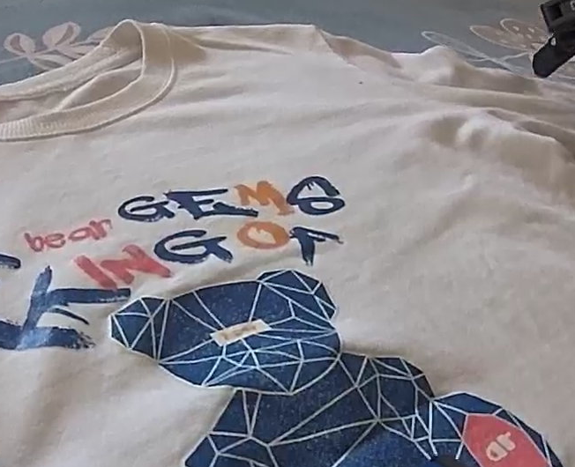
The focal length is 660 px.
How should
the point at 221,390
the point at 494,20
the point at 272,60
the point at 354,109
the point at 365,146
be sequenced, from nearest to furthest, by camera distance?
the point at 221,390 < the point at 365,146 < the point at 354,109 < the point at 272,60 < the point at 494,20

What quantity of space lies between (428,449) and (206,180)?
0.463ft

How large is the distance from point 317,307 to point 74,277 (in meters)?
0.077

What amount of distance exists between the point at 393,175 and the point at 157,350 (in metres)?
0.143

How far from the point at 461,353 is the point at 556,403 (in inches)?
1.35

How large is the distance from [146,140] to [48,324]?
12.2 centimetres

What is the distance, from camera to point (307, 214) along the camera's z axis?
24.6 cm

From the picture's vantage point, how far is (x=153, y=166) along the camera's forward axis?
262mm

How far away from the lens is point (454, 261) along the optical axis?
236 millimetres

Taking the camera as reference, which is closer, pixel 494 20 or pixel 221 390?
pixel 221 390

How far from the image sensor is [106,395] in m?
0.160

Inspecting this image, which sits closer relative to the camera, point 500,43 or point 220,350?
point 220,350

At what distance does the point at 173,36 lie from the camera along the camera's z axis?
36.8 centimetres

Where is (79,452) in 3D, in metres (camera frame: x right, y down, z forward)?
(-0.048, 0.051, 0.143)

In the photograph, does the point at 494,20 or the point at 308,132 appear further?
the point at 494,20

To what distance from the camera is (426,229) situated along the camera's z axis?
9.85 inches

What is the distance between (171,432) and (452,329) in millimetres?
99

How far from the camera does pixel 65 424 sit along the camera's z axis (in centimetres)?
15.0

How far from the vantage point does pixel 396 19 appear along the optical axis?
0.520 m

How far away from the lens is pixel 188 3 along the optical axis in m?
0.467

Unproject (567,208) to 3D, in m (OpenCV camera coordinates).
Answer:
(0.130, -0.014, 0.285)

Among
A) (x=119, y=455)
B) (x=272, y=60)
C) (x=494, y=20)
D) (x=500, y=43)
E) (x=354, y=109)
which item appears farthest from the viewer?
(x=494, y=20)

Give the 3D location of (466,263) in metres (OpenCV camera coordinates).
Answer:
(0.066, 0.010, 0.236)
